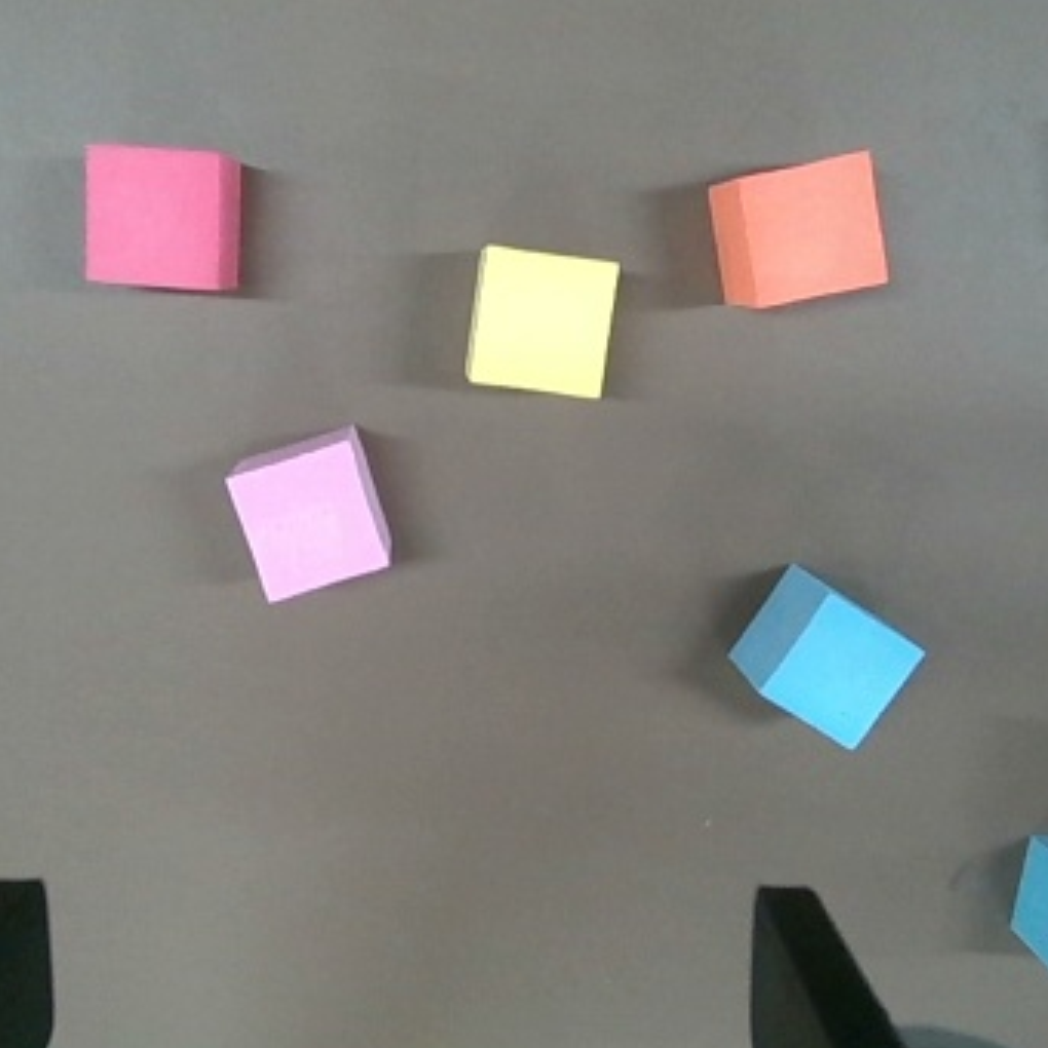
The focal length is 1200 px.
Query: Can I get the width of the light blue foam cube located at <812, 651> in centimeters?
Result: 7.9 centimetres
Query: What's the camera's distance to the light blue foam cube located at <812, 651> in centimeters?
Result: 58.1 centimetres
